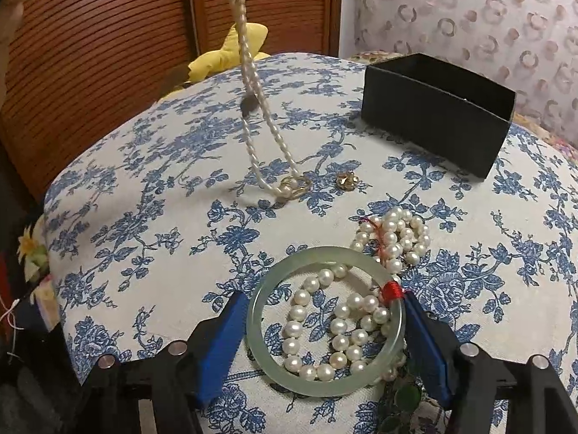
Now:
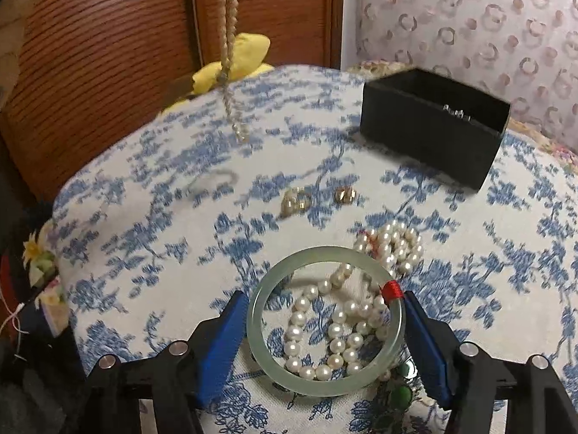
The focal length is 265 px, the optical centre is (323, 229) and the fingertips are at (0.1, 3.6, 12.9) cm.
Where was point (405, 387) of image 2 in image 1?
[414, 387]
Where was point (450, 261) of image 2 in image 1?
[458, 252]
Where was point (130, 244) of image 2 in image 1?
[120, 235]
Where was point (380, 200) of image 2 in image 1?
[383, 187]
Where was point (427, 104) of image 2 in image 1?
[432, 89]
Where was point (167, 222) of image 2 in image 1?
[158, 211]
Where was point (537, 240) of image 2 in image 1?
[544, 232]
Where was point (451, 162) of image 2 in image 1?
[456, 149]
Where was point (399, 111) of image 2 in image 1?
[402, 95]
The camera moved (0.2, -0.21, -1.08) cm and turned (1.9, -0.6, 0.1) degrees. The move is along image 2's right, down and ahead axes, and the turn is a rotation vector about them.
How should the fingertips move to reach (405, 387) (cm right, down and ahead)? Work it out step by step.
Same point in image 1: (414, 387)
Lens distortion: too large to triangulate
Depth ≈ 10.3 cm
Right of the camera ≈ 3.8 cm
Down from the camera ≈ 7.4 cm
From the fingertips = (right, down, depth) − fingertips = (3.8, 7.4, 10.3) − (0.1, 3.6, 12.9) = (3.7, 3.8, -2.6) cm
Is that point where the fingertips would close? no
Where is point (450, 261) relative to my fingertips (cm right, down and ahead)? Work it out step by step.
Same point in image 1: (458, 252)
Lens distortion: too large to triangulate
Depth ≈ 15.5 cm
Right of the camera ≈ 8.1 cm
Down from the camera ≈ 2.1 cm
From the fingertips = (right, down, depth) − fingertips = (8.1, 2.1, 15.5) − (0.1, 3.6, 12.9) = (8.0, -1.5, 2.6) cm
Is that point where the fingertips would close? no
